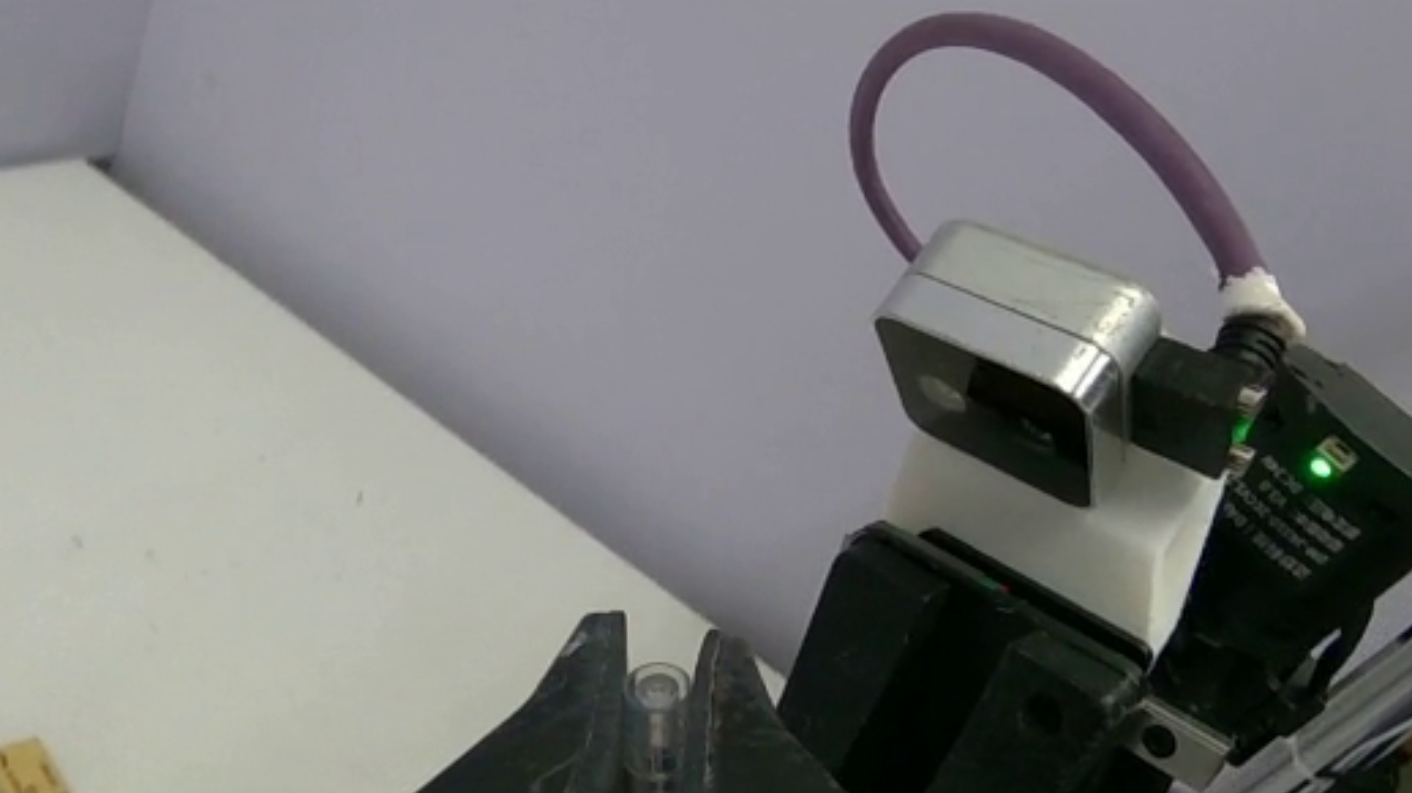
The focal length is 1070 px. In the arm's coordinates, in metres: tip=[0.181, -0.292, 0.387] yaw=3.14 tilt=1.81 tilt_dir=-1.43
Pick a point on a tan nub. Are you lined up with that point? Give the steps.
Tan nub: at (25, 775)
Spot straight below the gripper: below the image
Error right in the image ≈ -0.129 m
Error up in the image ≈ 0.202 m
Image right, in the arm's axes = (cos(yaw), sin(yaw)) = (cos(3.14), sin(3.14)) = (-1.000, 0.002)
Image up, in the arm's axes = (-sin(yaw), cos(yaw)) = (-0.002, -1.000)
Move = error right × image right + error up × image up = -0.129 × (-1.000, 0.002) + 0.202 × (-0.002, -1.000) = (0.129, -0.202) m
Goal = tip + move = (0.181, -0.292) + (0.129, -0.202) = (0.310, -0.494) m
Length of the move = √(0.129² + (-0.202)²) = 0.240 m
Lined up (within 0.02 m)? 0.240 ≥ 0.02, so no
